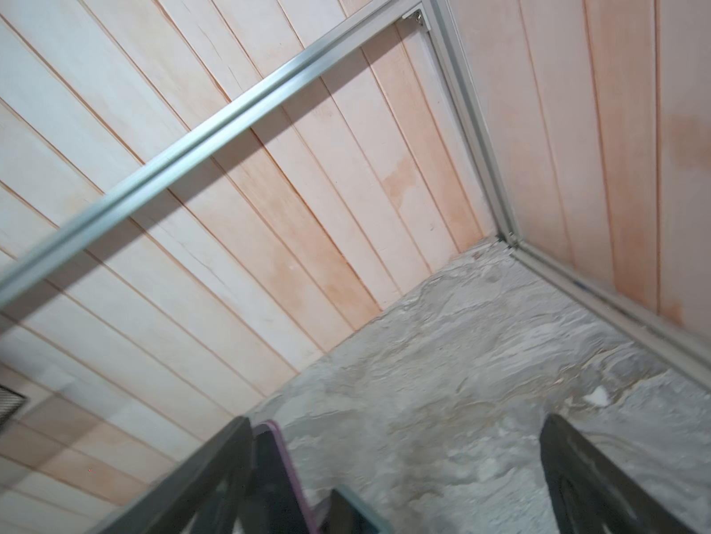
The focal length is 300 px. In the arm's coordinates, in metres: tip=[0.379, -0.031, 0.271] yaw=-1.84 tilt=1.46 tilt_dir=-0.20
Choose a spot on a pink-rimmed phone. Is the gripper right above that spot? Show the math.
Pink-rimmed phone: pixel (285, 471)
Where the gripper would land: below the image
Error right in the image: about -0.195 m
Error up in the image: about 0.078 m
Image right, in the arm's axes = (cos(yaw), sin(yaw)) = (cos(-1.84), sin(-1.84)) = (-0.266, -0.964)
Image up, in the arm's axes = (-sin(yaw), cos(yaw)) = (0.964, -0.266)
Move = error right * image right + error up * image up = -0.195 * (-0.266, -0.964) + 0.078 * (0.964, -0.266) = (0.127, 0.167) m
New position = tip + move = (0.379, -0.031) + (0.127, 0.167) = (0.506, 0.136) m
Length of the move = sqrt(0.127^2 + 0.167^2) = 0.210 m
Lined up (within 0.02 m)? 0.210 >= 0.02, so no
